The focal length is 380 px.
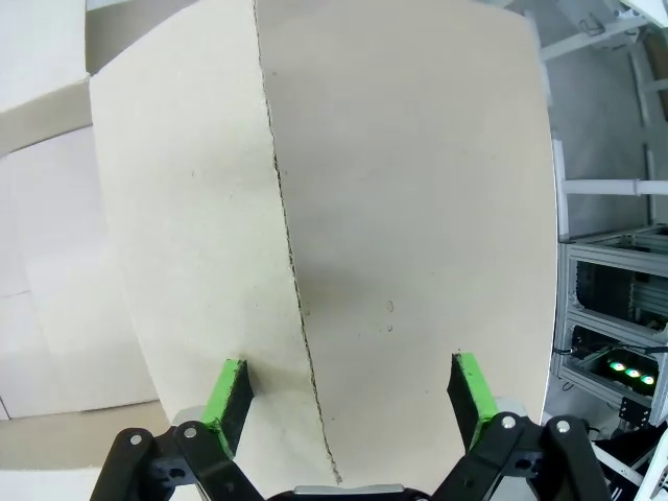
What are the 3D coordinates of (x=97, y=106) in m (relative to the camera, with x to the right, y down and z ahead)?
(-0.112, -0.073, 0.144)

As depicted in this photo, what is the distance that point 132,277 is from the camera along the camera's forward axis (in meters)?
0.16

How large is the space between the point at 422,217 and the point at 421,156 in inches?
2.23

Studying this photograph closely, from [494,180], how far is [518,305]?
0.461 feet

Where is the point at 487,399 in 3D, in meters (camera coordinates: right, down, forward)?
(0.048, 0.043, 0.106)

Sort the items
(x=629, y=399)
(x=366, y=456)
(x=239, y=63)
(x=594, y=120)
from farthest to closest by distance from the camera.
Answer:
(x=594, y=120)
(x=629, y=399)
(x=366, y=456)
(x=239, y=63)

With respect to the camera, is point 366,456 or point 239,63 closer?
point 239,63

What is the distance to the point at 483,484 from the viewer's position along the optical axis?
7.2 centimetres

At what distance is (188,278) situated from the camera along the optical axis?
140mm

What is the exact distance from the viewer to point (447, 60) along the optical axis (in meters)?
0.32

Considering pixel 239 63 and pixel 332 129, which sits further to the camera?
pixel 332 129

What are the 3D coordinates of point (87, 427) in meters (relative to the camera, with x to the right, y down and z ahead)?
(-0.220, 0.147, 0.262)

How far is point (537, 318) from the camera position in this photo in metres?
0.39

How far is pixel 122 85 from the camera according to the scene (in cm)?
13.1

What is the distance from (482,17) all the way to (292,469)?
0.43 meters

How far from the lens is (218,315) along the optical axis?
0.14 metres

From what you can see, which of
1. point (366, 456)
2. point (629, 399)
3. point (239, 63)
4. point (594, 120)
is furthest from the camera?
point (594, 120)

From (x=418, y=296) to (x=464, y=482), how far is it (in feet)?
0.92

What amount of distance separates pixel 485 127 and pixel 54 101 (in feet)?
1.21

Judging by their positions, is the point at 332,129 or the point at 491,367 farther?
the point at 491,367

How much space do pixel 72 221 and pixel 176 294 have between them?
0.636 feet

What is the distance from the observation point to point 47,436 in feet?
0.80

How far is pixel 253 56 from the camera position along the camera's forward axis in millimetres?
104
